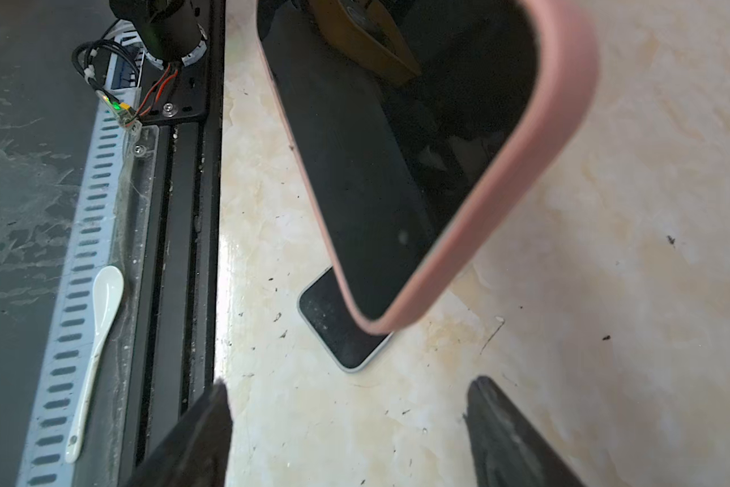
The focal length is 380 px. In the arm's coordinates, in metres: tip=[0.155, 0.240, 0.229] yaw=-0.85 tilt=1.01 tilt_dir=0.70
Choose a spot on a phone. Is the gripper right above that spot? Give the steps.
Phone: at (396, 94)
Going straight down, the gripper lands at: (342, 423)
Error right in the picture ≈ 0.008 m
Error up in the picture ≈ 0.048 m
Picture right, in the arm's axes = (cos(yaw), sin(yaw)) = (cos(-0.85), sin(-0.85)) = (0.660, -0.751)
Picture up, in the arm's axes = (-sin(yaw), cos(yaw)) = (0.751, 0.660)
Move = error right × picture right + error up × picture up = 0.008 × (0.660, -0.751) + 0.048 × (0.751, 0.660) = (0.041, 0.026) m
New position = tip + move = (0.155, 0.240) + (0.041, 0.026) = (0.196, 0.266) m
Length of the move = √(0.041² + 0.026²) = 0.049 m
Lined up (within 0.02 m)? 0.049 ≥ 0.02, so no
